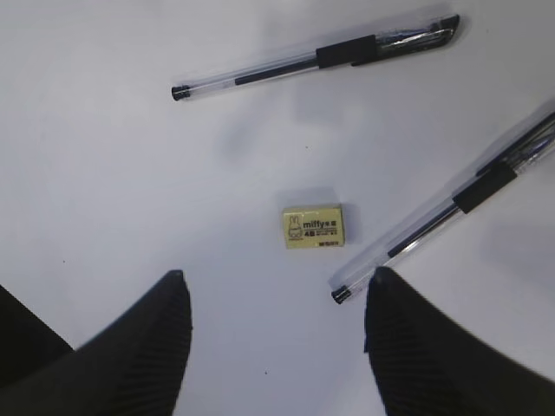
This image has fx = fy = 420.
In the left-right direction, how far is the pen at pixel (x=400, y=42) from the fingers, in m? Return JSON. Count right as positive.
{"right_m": 0.063}
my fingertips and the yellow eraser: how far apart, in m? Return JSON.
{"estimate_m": 0.110}
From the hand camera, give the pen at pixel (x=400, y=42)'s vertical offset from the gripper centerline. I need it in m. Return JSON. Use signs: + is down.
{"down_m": -0.053}
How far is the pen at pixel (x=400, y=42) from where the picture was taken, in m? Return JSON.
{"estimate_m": 0.208}
